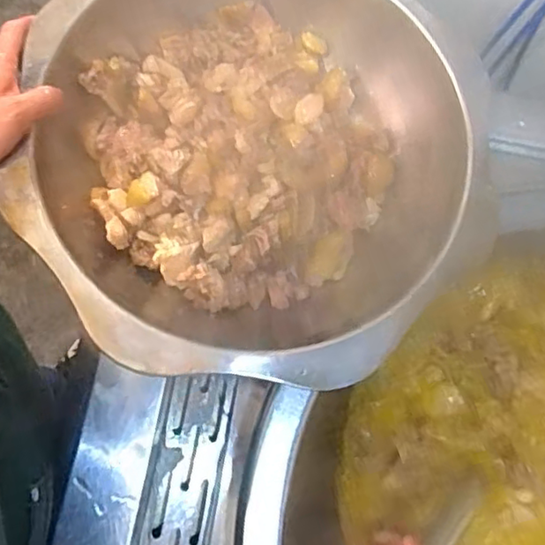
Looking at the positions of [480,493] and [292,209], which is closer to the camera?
[292,209]

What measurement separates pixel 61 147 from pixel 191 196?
0.13 metres

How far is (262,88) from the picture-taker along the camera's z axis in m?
0.53

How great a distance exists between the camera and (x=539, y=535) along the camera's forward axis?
612mm

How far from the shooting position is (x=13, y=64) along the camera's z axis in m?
0.42

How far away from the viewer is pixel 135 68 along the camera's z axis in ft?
1.72

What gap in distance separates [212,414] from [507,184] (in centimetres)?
34.5

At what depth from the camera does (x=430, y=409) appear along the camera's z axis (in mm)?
602

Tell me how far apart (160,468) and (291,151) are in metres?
0.30

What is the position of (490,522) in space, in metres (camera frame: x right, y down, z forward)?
(0.197, 0.218, 0.616)

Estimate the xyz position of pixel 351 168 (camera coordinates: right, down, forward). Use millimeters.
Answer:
(70, -97, 528)

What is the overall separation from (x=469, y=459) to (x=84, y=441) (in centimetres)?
34.9

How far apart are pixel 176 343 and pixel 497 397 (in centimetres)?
32.6

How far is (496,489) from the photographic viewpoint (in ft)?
1.98

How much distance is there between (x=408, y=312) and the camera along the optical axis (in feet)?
1.46

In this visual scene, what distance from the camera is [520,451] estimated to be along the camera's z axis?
1.954ft

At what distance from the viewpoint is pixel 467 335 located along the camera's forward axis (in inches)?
23.47

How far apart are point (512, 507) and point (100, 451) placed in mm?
374

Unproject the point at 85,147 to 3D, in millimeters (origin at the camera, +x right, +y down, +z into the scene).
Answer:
(-168, -114, 506)
